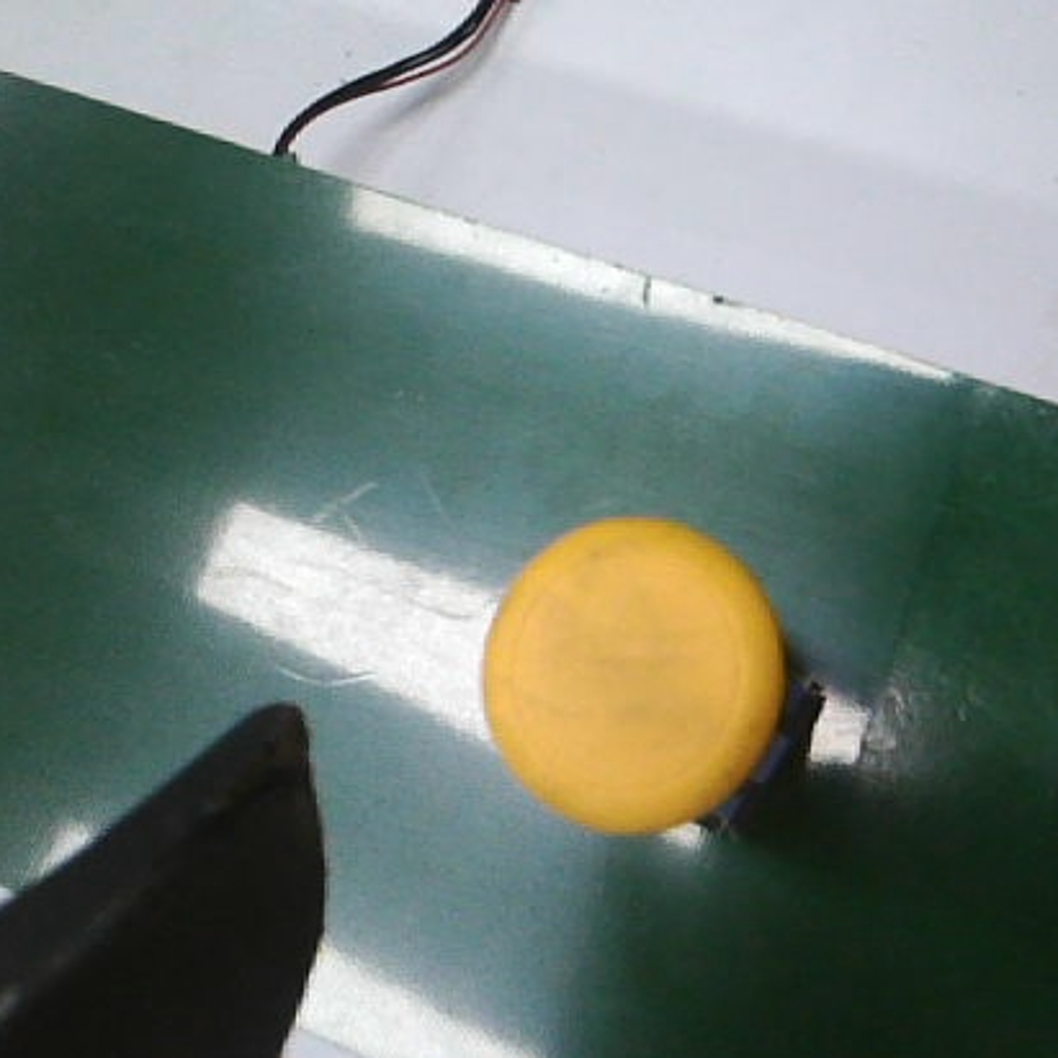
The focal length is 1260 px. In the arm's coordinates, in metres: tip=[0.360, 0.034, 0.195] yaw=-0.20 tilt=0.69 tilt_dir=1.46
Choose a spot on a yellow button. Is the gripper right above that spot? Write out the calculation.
Yellow button: pixel (631, 673)
Spot straight below the gripper: (731, 810)
Gap right in the picture ≈ -0.010 m
Gap up in the picture ≈ 0.016 m
Picture right, in the arm's axes = (cos(yaw), sin(yaw)) = (cos(-0.20), sin(-0.20)) = (0.980, -0.199)
Picture up, in the arm's axes = (-sin(yaw), cos(yaw)) = (0.199, 0.980)
Move = gap right · picture right + gap up · picture up = -0.010 · (0.980, -0.199) + 0.016 · (0.199, 0.980) = (-0.007, 0.018) m
New position = tip + move = (0.360, 0.034) + (-0.007, 0.018) = (0.353, 0.052) m
Length of the move = √((-0.007)² + 0.018²) = 0.019 m
Lined up (within 0.02 m)? 0.019 < 0.02, so yes
